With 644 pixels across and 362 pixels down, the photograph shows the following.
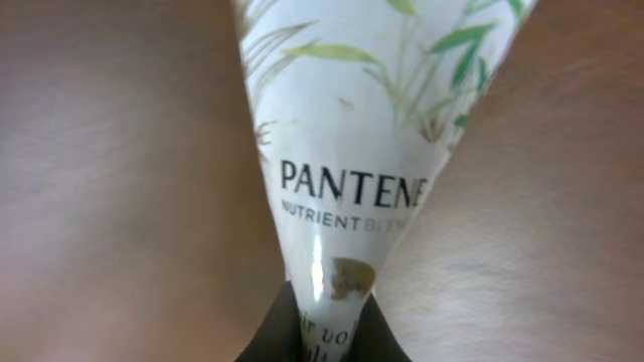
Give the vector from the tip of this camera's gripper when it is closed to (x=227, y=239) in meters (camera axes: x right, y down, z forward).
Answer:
(-0.040, -0.009, 0.048)

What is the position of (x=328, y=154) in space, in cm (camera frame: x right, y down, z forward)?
(0.2, -0.5, 6.3)

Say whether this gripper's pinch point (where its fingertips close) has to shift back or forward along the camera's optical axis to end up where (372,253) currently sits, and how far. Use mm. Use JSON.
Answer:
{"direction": "back", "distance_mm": 29}

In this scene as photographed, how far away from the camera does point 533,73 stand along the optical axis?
9.8 centimetres

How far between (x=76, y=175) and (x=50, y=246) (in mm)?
51

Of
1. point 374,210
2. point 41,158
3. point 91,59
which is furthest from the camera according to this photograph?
point 41,158

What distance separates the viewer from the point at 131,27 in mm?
113

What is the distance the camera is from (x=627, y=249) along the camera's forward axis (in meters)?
0.115

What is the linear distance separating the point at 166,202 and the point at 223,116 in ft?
0.163

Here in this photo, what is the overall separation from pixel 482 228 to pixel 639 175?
0.163 ft

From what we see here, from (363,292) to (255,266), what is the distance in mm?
89

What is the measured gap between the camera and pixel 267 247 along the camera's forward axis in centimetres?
14.1

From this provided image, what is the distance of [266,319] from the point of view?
0.071m

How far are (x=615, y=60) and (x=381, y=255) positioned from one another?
9.2 centimetres

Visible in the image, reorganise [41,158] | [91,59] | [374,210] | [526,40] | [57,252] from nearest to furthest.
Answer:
1. [374,210]
2. [526,40]
3. [91,59]
4. [41,158]
5. [57,252]

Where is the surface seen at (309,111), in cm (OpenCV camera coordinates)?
(-0.2, -1.3, 6.3)

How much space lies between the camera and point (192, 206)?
0.139 m

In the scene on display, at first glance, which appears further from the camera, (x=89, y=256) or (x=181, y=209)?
(x=89, y=256)

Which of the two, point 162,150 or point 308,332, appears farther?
point 162,150

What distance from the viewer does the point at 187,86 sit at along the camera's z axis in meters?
0.118

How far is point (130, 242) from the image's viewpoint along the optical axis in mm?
153

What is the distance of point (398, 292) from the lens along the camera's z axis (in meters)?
0.139

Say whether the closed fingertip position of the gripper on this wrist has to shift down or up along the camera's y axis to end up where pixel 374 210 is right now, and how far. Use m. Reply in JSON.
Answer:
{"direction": "up", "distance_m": 0.029}

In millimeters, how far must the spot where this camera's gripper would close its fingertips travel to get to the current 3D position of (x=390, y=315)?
64

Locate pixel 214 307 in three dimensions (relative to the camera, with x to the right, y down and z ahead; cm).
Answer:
(-5.2, 6.3, 16.1)

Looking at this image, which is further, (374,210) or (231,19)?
(231,19)

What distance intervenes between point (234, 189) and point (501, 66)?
103 millimetres
